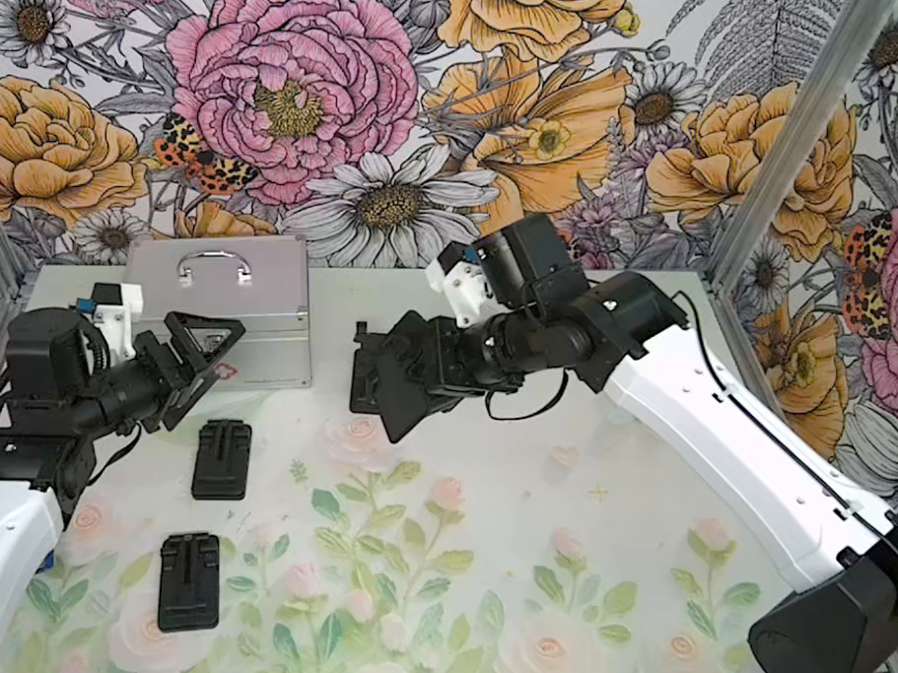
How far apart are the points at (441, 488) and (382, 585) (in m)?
0.162
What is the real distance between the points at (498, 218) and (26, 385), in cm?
81.4
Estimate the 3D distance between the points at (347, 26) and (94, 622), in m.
0.794
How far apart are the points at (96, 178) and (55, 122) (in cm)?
10.4
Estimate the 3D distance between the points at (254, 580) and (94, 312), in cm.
39.1
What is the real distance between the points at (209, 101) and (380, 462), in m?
0.549
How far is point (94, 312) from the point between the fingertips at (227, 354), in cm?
13.8
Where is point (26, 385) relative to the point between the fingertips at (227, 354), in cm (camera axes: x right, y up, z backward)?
-13.6, -2.3, 17.5
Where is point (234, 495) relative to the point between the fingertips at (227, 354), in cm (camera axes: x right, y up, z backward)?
-2.2, -18.9, -20.8
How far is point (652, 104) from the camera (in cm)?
103.9
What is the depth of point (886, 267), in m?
0.912
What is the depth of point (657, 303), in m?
0.544
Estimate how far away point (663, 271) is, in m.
1.284
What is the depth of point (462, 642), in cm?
86.5
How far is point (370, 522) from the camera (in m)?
0.961
